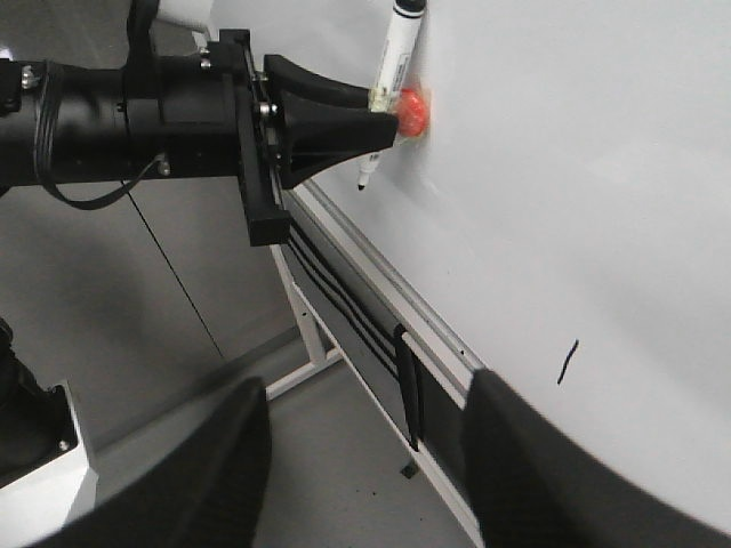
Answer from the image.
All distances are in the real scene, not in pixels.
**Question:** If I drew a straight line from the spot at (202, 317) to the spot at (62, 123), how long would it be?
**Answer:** 1.006 meters

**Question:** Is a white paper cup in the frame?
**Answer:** No

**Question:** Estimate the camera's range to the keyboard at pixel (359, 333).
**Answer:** Not in view

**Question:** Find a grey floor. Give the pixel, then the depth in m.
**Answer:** (173, 341), 1.219 meters

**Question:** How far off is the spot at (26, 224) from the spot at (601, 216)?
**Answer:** 0.899 meters

